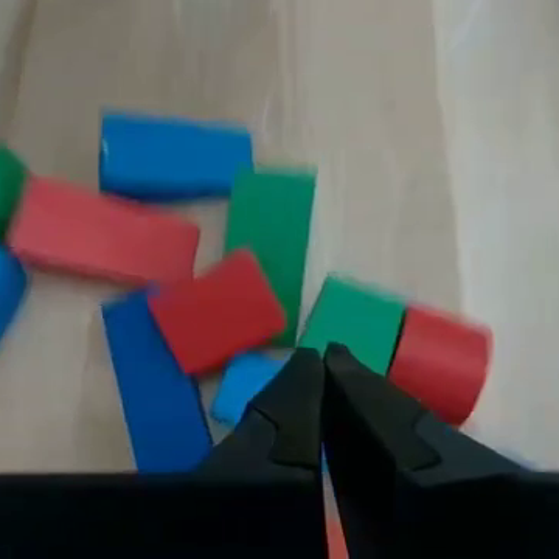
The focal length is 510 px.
> Does the red block at 218,312 come in narrower than 2 cm? Return a boolean.
false
> On the screen, to get to the red block at 218,312, which vertical direction does the long green block at 269,211 need to take?
down
